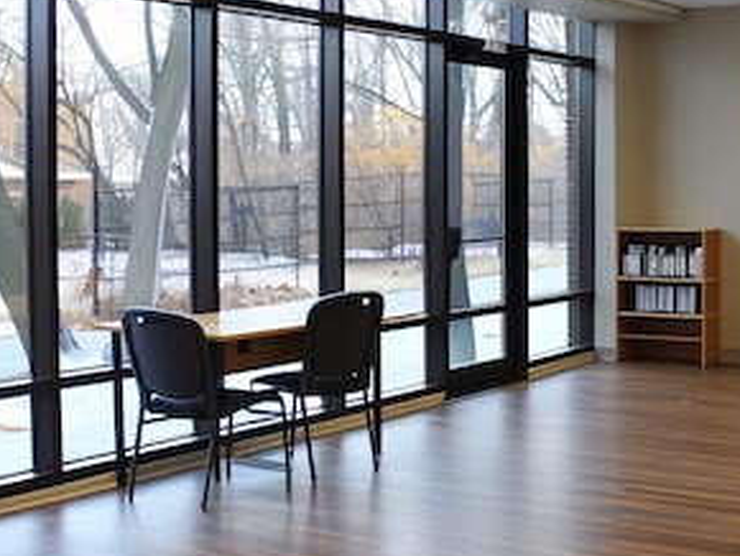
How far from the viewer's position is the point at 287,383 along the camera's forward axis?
22.9 feet

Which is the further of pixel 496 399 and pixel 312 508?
pixel 496 399

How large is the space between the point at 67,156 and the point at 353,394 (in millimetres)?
2038

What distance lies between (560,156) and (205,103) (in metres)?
3.94

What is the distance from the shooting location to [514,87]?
9.71 m

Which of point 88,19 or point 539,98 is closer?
point 88,19

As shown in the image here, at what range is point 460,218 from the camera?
30.4 ft

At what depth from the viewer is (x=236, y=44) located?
7486 millimetres

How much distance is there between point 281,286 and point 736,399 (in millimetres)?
3124

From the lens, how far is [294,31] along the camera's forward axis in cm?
788

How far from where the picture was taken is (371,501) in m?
6.24

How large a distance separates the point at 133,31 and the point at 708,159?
5211 mm

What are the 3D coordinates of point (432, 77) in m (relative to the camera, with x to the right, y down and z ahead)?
(0.41, -1.30, 8.90)

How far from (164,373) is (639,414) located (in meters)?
3.29

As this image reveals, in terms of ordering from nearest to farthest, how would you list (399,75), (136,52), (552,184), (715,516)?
(715,516)
(136,52)
(399,75)
(552,184)

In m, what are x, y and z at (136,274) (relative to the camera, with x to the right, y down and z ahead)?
(-1.17, -0.02, 7.03)

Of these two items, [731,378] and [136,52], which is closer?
[136,52]

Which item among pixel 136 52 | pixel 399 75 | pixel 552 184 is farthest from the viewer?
pixel 552 184

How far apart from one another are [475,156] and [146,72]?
121 inches

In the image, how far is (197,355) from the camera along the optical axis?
20.2 feet

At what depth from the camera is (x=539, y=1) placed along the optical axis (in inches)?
351

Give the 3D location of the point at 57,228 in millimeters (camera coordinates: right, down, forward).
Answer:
(-1453, -234, 6542)

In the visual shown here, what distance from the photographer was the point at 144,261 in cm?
707
